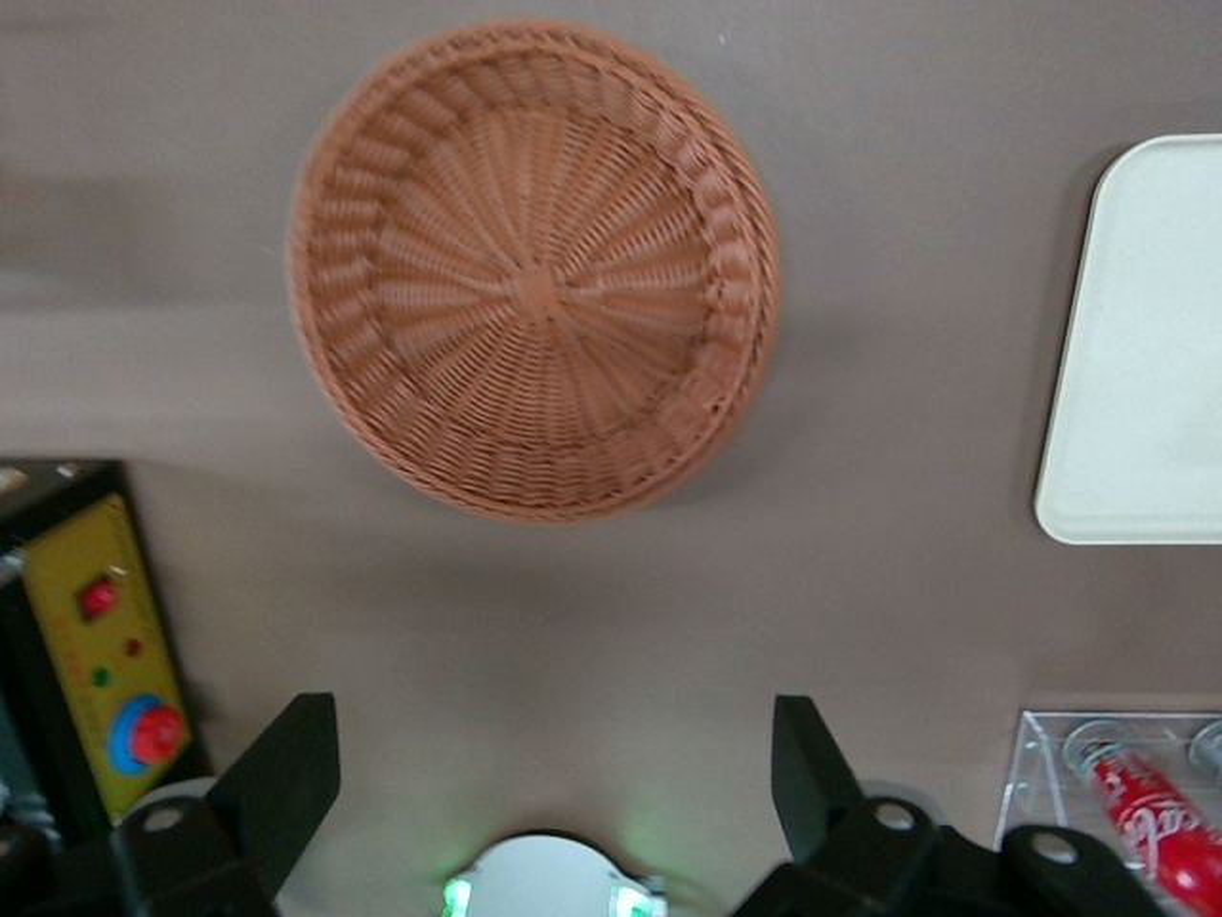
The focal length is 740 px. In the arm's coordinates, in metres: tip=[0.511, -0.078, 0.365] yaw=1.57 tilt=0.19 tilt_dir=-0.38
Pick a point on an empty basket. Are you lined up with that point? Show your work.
Empty basket: at (537, 270)
Where the gripper would land: (632, 367)
Offset right in the image: about -0.061 m
Offset up in the image: about 0.064 m
Image right, in the arm's axes = (cos(yaw), sin(yaw)) = (cos(1.57), sin(1.57)) = (0.001, 1.000)
Image up, in the arm's axes = (-sin(yaw), cos(yaw)) = (-1.000, 0.001)
Move = offset right * image right + offset up * image up = -0.061 * (0.001, 1.000) + 0.064 * (-1.000, 0.001) = (-0.064, -0.061) m
Target = tip + move = (0.511, -0.078) + (-0.064, -0.061) = (0.447, -0.139) m
Length of the move = sqrt((-0.064)^2 + (-0.061)^2) = 0.088 m
Lined up (within 0.02 m)? 0.088 >= 0.02, so no
